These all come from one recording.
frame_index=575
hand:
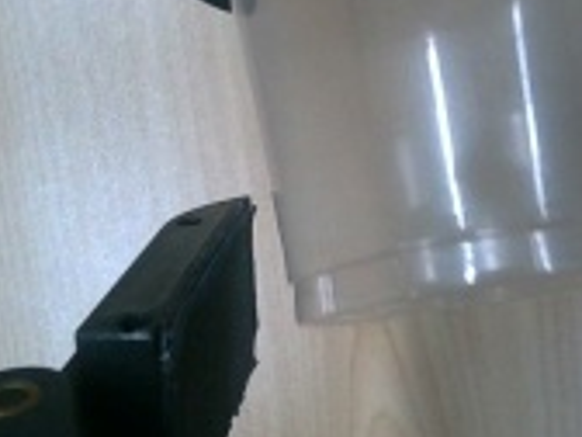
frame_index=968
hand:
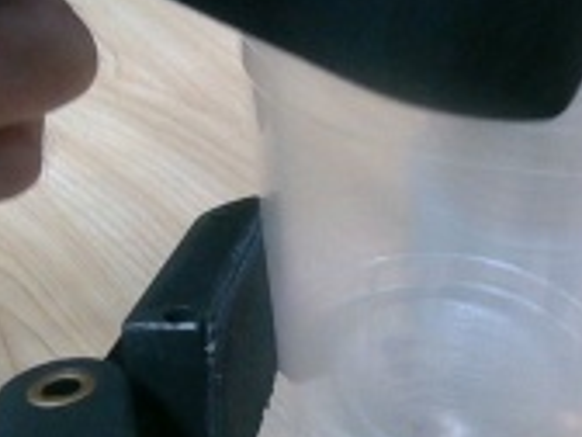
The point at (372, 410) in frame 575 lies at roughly 0.204 m from the camera.
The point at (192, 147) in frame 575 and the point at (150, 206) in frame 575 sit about 0.019 m from each other.
